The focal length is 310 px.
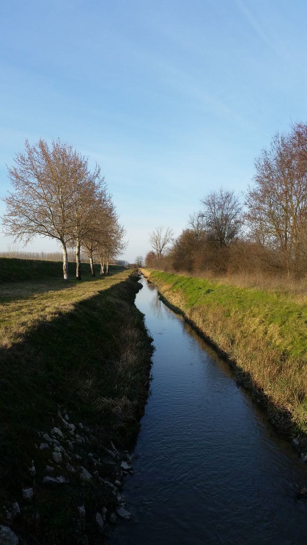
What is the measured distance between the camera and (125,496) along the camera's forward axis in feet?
18.8

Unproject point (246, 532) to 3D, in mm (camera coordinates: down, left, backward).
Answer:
(4279, -1534, -5043)

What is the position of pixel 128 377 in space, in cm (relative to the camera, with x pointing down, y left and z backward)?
(343, 82, -1002)

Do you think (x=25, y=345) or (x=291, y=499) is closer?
(x=291, y=499)

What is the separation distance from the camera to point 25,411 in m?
5.57

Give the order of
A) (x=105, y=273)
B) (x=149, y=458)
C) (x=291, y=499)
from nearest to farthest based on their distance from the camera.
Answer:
1. (x=291, y=499)
2. (x=149, y=458)
3. (x=105, y=273)

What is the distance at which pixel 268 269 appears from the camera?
78.1 feet

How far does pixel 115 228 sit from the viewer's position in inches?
1893

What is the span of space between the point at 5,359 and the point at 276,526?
6120 mm

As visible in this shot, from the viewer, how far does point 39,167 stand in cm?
2777

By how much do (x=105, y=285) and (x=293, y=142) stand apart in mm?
17684

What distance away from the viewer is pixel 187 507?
5.52m

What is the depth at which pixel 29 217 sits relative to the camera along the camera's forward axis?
1081 inches

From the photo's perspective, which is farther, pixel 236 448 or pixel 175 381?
pixel 175 381

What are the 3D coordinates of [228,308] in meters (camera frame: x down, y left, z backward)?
(2.16, -4.45, -18.11)

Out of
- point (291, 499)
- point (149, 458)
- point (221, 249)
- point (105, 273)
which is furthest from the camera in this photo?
point (105, 273)

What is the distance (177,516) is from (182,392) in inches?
208

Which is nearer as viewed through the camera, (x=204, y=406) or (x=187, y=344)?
(x=204, y=406)

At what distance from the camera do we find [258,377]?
10.4 meters

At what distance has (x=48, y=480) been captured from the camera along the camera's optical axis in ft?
14.8

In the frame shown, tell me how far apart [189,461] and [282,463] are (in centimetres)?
207

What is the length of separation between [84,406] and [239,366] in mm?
6947

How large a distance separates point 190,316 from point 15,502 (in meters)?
19.0
